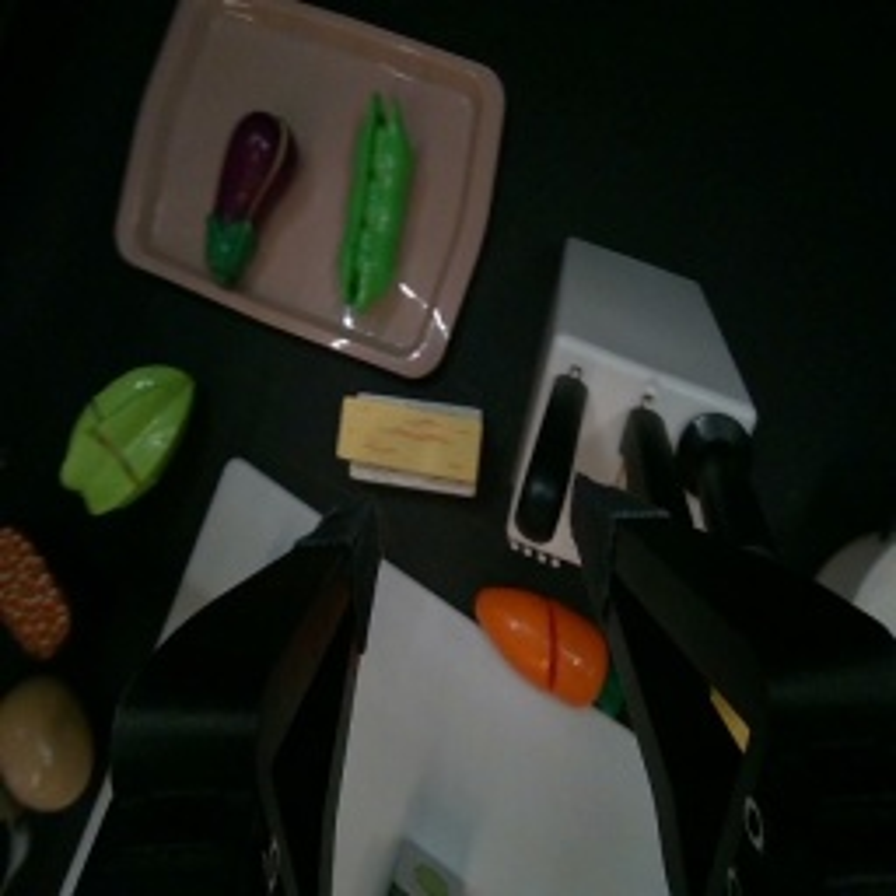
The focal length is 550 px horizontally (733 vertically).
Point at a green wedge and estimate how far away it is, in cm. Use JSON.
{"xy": [134, 428], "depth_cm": 31.3}
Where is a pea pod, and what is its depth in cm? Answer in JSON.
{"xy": [365, 197], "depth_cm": 31.1}
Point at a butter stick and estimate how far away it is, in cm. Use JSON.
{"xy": [407, 435], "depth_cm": 29.9}
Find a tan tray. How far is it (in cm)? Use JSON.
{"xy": [211, 89], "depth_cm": 35.7}
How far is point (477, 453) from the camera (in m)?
0.30
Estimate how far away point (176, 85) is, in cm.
35.4
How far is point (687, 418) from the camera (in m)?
0.19
